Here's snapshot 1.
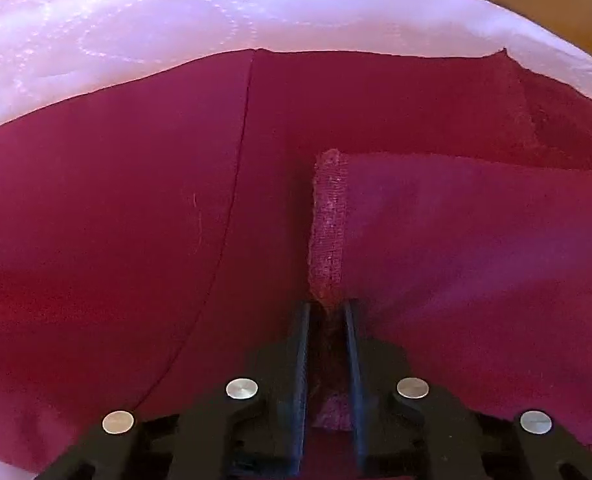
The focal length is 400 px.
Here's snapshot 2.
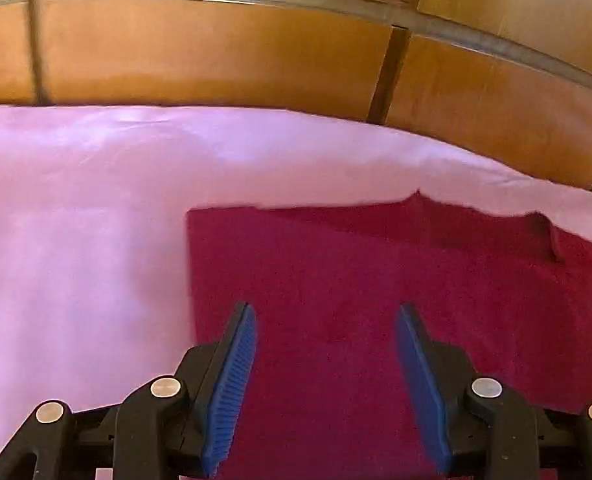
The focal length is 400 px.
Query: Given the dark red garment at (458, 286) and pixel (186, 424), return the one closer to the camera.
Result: pixel (186, 424)
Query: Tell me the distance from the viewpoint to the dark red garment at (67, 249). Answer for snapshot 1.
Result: about 4.6 inches
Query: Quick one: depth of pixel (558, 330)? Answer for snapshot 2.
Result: about 8.3 inches
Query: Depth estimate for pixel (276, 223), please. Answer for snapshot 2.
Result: about 9.8 inches
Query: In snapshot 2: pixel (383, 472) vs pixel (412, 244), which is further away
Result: pixel (412, 244)
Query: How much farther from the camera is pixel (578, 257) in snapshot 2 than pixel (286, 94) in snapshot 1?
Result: 5.6 inches
